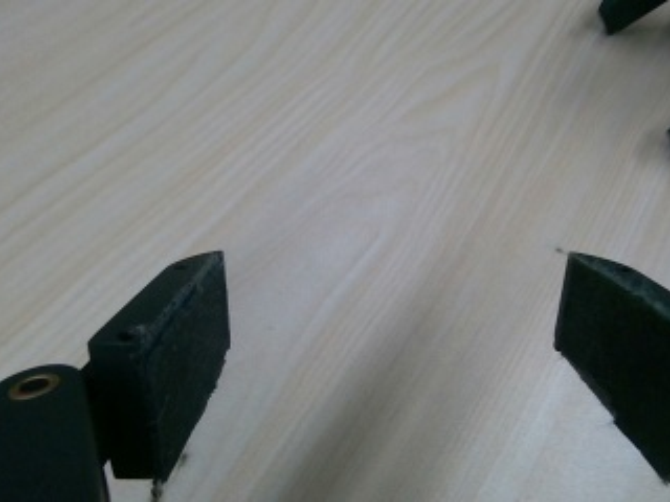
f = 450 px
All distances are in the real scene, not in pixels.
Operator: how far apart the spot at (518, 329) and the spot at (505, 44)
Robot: That's roughly 17.0 cm.
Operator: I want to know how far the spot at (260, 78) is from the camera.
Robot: 24.1 cm, roughly.
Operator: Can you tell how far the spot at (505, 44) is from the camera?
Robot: It's about 25.3 cm away.
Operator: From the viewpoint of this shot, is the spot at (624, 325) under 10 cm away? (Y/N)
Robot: Y.
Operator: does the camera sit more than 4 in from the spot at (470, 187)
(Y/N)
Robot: Y.
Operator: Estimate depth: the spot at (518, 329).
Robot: Looks like 17.3 cm.
